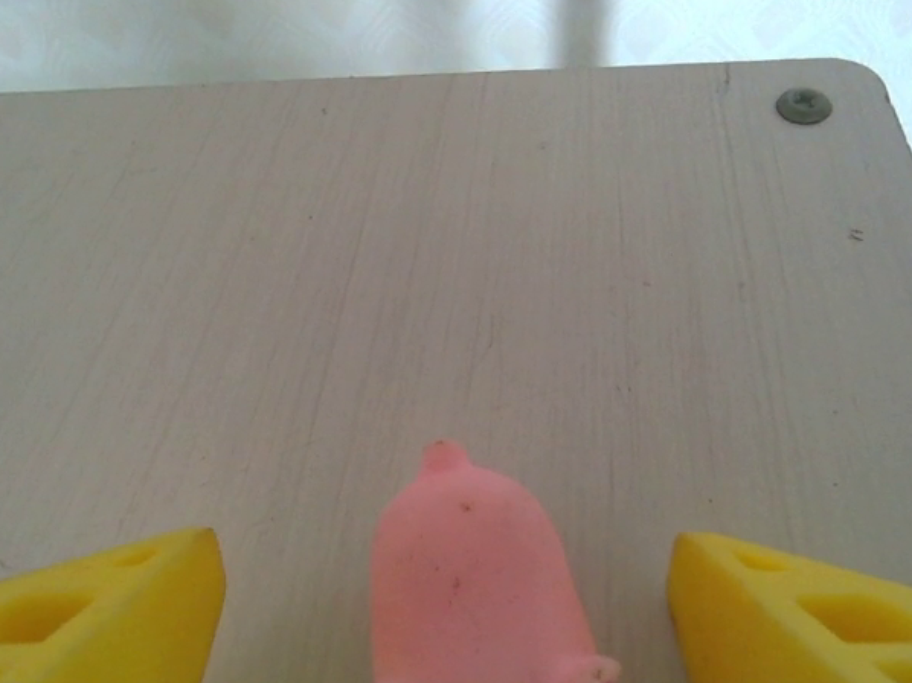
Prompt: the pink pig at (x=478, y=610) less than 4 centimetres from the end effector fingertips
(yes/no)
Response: Yes.

